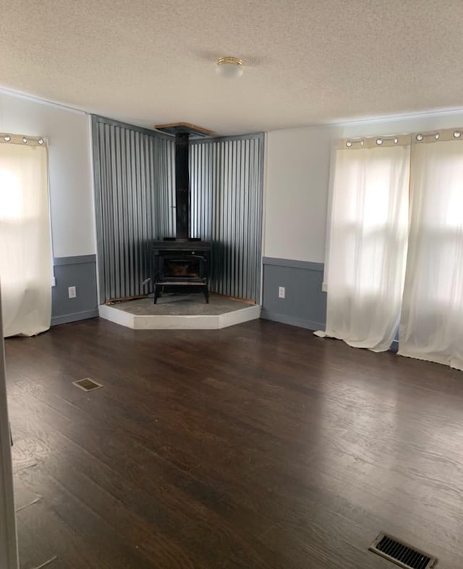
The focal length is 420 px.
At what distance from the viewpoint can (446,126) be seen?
364 centimetres

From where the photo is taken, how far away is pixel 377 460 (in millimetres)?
2262

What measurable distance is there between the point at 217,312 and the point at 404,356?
1991 mm

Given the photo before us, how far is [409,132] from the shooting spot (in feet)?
12.5

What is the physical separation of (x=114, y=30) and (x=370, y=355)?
327cm

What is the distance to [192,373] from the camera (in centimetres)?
338

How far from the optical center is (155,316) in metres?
4.53

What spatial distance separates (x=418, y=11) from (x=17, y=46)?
7.38ft

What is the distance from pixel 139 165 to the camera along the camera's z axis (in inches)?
201

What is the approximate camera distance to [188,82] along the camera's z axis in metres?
3.10

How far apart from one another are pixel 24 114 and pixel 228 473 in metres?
3.64

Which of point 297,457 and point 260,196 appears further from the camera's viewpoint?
point 260,196

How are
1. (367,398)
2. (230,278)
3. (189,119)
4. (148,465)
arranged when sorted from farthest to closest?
(230,278) → (189,119) → (367,398) → (148,465)

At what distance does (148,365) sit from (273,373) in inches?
40.9

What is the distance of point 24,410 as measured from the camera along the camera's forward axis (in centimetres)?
268

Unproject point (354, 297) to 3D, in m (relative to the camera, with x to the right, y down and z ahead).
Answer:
(1.24, 0.13, 4.22)

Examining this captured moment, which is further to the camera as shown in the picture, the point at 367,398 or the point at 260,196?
the point at 260,196

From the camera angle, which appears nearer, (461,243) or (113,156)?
(461,243)

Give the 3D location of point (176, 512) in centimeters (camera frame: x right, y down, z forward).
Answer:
(-24, 99, 183)

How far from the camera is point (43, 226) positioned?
411cm

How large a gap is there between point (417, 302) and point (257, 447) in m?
2.26

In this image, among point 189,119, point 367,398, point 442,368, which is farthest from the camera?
point 189,119

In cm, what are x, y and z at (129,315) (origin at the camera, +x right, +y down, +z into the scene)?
(-111, 34, 454)
